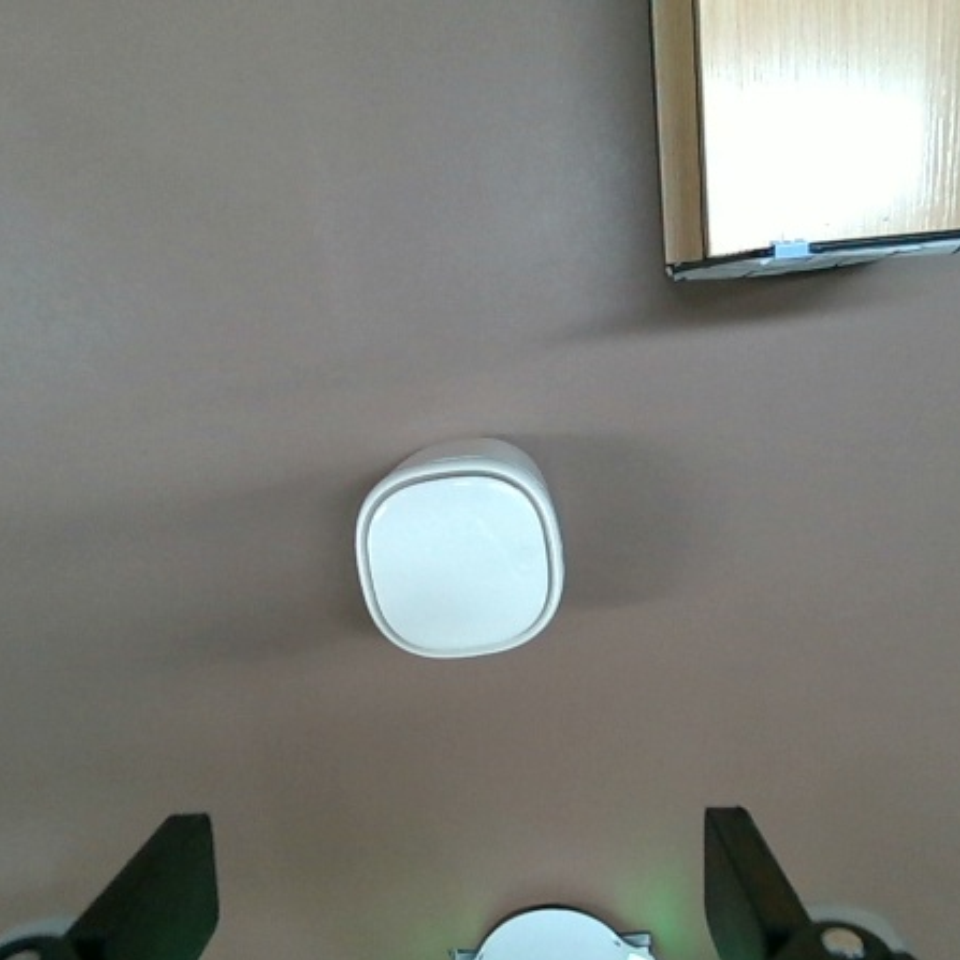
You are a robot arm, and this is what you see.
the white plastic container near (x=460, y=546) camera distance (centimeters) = 53.1
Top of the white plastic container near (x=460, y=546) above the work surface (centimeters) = 14.2
